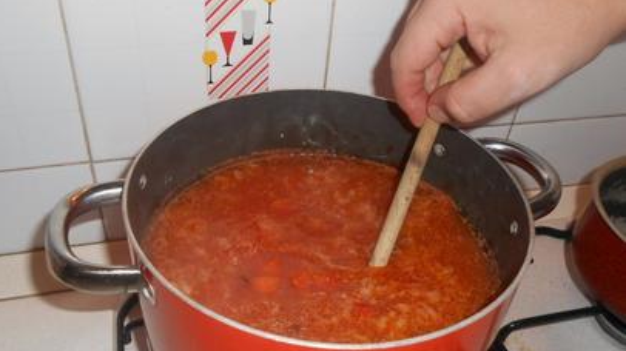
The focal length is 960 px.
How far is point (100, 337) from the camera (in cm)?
77.7
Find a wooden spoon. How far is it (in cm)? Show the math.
Pixel: (413, 168)
Edges: (376, 265), (460, 45)
Size in the image = √((460 - 376)² + (265 - 45)²) = 235 px
Real size ≈ 16.3 cm
Depth = focal length × real size / size in the image = 960 × 16.3 / 235 = 66.6 cm
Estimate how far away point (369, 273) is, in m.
0.697
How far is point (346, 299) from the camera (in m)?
0.673
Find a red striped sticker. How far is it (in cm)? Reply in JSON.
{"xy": [238, 33], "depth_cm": 74.0}
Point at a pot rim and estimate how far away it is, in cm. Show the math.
Pixel: (326, 344)
Edges: (137, 260), (514, 288)
Size in the image = √((514 - 137)² + (288 - 260)²) = 378 px
Real size ≈ 22.4 cm
Depth = focal length × real size / size in the image = 960 × 22.4 / 378 = 56.9 cm
